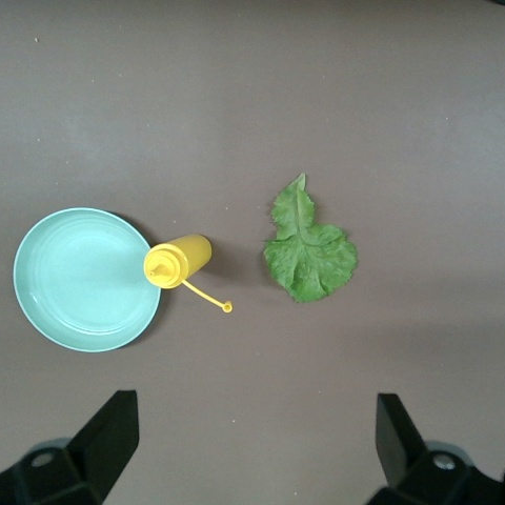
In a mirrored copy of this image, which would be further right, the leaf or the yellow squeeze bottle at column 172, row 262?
The yellow squeeze bottle.
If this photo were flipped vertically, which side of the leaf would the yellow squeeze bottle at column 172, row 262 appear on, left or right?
Left.
